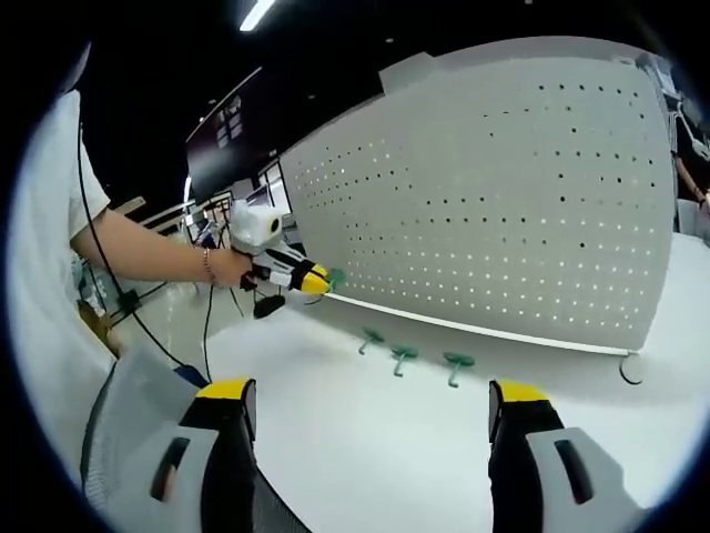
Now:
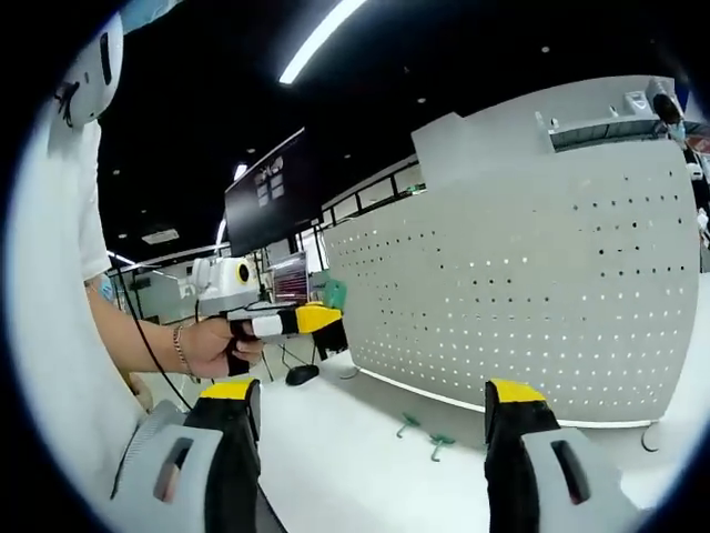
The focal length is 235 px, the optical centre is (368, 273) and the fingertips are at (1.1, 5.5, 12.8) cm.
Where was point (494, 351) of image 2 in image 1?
[466, 275]
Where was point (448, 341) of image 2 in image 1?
[418, 265]
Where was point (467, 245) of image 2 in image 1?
[432, 166]
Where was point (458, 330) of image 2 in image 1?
[428, 253]
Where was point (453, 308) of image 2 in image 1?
[422, 231]
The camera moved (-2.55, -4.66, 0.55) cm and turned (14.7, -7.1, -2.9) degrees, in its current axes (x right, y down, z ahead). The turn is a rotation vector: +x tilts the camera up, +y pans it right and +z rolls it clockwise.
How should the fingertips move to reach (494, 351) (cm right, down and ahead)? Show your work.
Match in image 1: (466, 275)
Lens distortion: too large to triangulate
Depth: about 29.6 cm
Right of the camera: about 18.4 cm
Down from the camera: about 11.5 cm
Offset = (right, down, depth) - fingertips = (18.4, 11.5, 29.6) - (1.1, 5.5, 12.8) = (17.3, 6.0, 16.8) cm
Would closing now pinch that exact spot? no
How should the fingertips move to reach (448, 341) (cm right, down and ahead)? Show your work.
Match in image 1: (418, 265)
Lens distortion: too large to triangulate
Depth: about 35.7 cm
Right of the camera: about 13.0 cm
Down from the camera: about 11.2 cm
Offset = (right, down, depth) - fingertips = (13.0, 11.2, 35.7) - (1.1, 5.5, 12.8) = (11.9, 5.7, 22.9) cm
Would closing now pinch that exact spot? no
